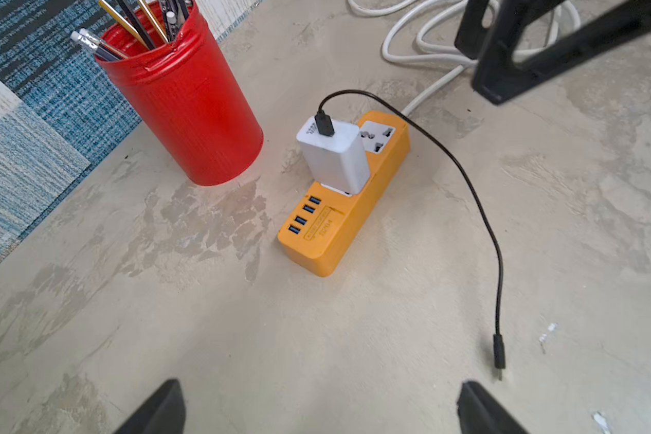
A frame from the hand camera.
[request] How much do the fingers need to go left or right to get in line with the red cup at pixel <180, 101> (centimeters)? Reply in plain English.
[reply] The side-to-side move that centers the gripper on the red cup at pixel <180, 101> is 13.5cm to the left.
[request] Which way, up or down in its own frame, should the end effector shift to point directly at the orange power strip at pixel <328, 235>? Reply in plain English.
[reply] In the gripper's frame, the vertical direction toward the orange power strip at pixel <328, 235> is down.
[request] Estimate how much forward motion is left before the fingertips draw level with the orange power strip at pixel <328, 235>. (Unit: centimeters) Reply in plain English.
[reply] Projected onto the approach axis, the distance from the fingertips to the orange power strip at pixel <328, 235> comes to 17.7cm.
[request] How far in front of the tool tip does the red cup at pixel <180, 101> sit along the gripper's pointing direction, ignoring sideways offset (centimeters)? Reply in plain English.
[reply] To be level with the red cup at pixel <180, 101>, the gripper must still advance 26.5cm.
